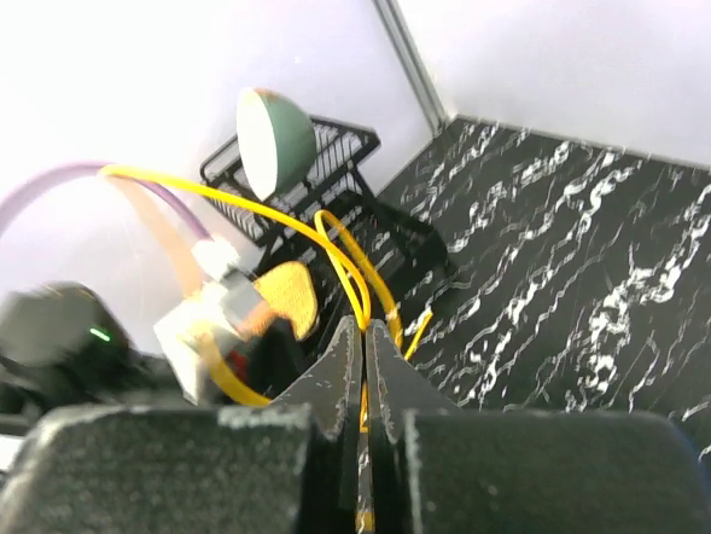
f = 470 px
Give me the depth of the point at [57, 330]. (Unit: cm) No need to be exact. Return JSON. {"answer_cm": 28}
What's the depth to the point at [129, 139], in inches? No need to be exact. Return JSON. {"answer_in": 28}
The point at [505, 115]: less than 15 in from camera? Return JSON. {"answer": false}
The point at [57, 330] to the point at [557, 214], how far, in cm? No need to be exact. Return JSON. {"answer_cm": 63}
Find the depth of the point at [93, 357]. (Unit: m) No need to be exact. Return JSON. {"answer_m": 0.29}
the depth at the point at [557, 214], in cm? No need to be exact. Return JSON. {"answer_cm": 68}
